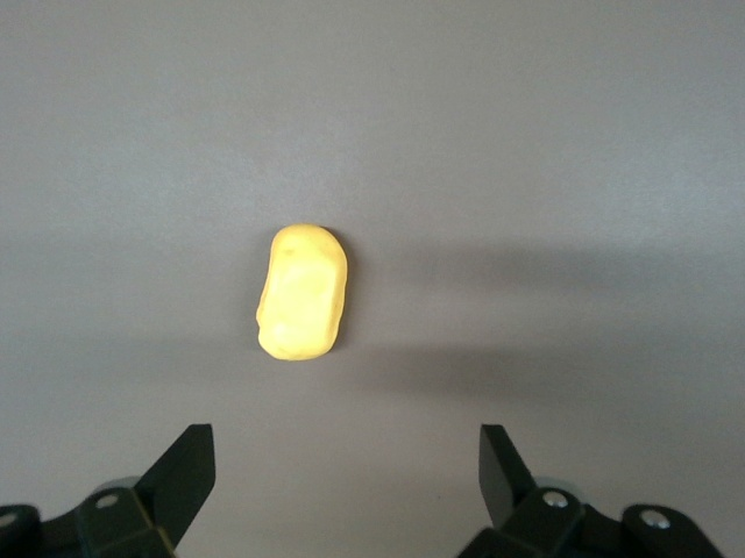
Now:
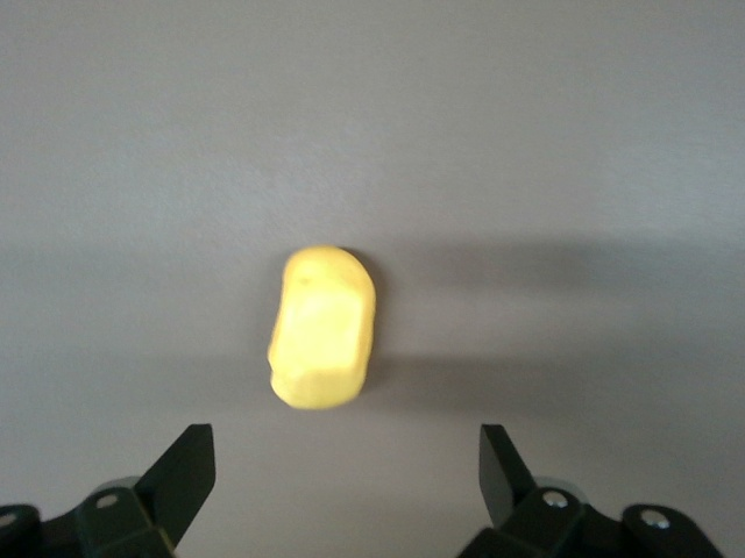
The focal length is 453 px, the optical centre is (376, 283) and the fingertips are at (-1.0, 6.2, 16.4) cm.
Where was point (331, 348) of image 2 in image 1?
[310, 308]
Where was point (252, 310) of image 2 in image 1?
[242, 280]
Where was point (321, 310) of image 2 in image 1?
[303, 278]
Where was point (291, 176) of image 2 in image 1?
[279, 164]
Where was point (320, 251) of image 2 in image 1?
[303, 227]
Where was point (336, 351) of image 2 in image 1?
[314, 311]
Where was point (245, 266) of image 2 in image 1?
[237, 240]
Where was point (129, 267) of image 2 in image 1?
[134, 241]
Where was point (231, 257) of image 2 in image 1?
[225, 232]
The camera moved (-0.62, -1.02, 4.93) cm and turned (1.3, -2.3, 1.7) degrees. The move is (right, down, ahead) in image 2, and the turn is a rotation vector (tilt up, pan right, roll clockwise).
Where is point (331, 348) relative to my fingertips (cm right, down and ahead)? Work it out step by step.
In image 1: (310, 308)
Lens distortion: small
Without the rotation = (310, 308) rotated by (-1.3, 2.3, -1.7) degrees = (329, 320)
Shift in y = 320 − 348 = -28 px
Pixels from centre = 320 − 283 = 37 px
Depth = (focal length × move down − pixels from centre × move ahead) / shift = (453 × (-1.02) − 37 × 4.93) / (-28) = (-462.06 − 182.41) / (-28) = -644.47 / (-28) = 23.0 cm
Right of the camera = (x − centre x) × depth / focal length = (331 − 376) × 23.0 / 453 = -2.3 cm
Down from the camera = (y − centre y) × depth / focal length = (348 − 283) × 23.0 / 453 = 3.3 cm
Offset = (right, down, depth) − fingertips = (-2.3, 3.3, 23.0) − (-1.0, 6.2, 16.4) = (-1.3, -2.9, 6.6) cm
If I closed now, would that point be between the fingertips? no
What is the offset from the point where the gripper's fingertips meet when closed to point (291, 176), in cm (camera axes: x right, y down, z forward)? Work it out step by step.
In image 1: (279, 164)
Lens distortion: small
Without the rotation = (279, 164) rotated by (-1.3, 2.3, -1.7) degrees = (295, 178)
Shift in x = 295 − 291 = 4 px, too small to triangulate
Estimated depth ≈ 27.0 cm
Right of the camera = (x − centre x) × depth / focal length = (291 − 376) × 27.0 / 453 = -5.1 cm
Down from the camera = (y − centre y) × depth / focal length = (176 − 283) × 27.0 / 453 = -6.4 cm
Offset = (right, down, depth) − fingertips = (-5.1, -6.4, 27.0) − (-1.0, 6.2, 16.4) = (-4.1, -12.6, 10.6) cm
If I closed now, would that point be between the fingertips? no
